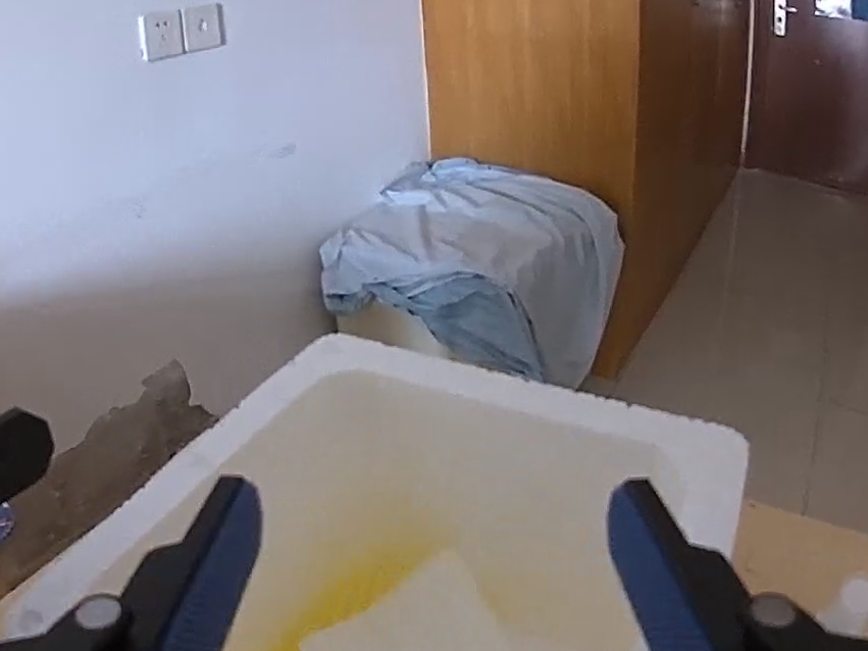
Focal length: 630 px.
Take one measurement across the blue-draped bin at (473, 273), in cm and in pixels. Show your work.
Actual span ~ 67.9 cm
Opposite edges: (339, 223), (613, 299)
Span in the image = sqrt((613 - 339)**2 + (299 - 223)**2) = 284 px
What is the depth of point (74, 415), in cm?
98.7
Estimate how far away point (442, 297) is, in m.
1.25
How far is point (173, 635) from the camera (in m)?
0.07
